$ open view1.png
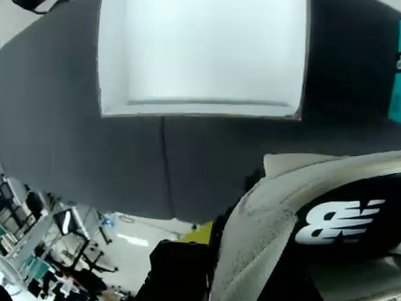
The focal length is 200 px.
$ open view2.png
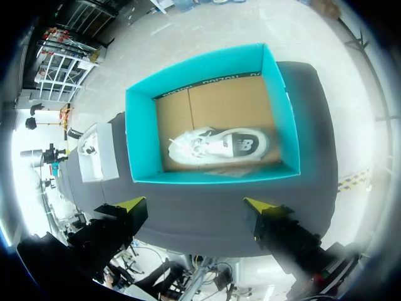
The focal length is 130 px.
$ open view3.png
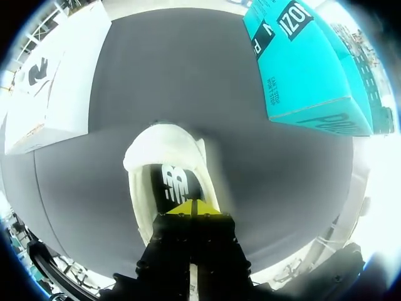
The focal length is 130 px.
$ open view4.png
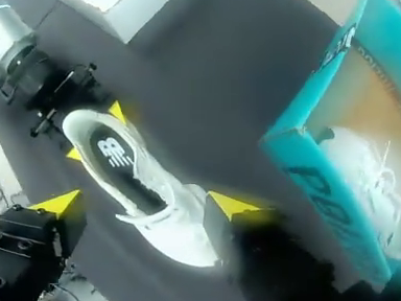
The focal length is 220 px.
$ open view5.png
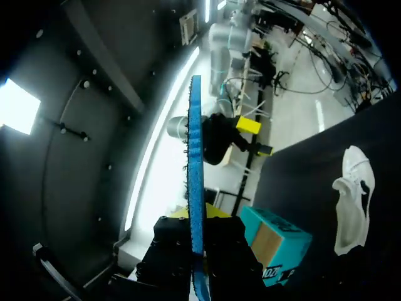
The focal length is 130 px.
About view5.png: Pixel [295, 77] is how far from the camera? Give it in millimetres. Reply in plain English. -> The camera sees pixel [295, 77] at a depth of 1726 millimeters.
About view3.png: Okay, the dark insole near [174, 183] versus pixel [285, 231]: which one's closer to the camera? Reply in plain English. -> Weighing the dark insole near [174, 183] against pixel [285, 231] for camera distance, the nearer is the dark insole near [174, 183].
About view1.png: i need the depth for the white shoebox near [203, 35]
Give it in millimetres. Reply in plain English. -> The camera sees the white shoebox near [203, 35] at a depth of 358 millimeters.
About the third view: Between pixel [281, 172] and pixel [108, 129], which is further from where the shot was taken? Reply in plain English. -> Comparing how far pixel [108, 129] and pixel [281, 172] are from the camera, the farther is pixel [281, 172].
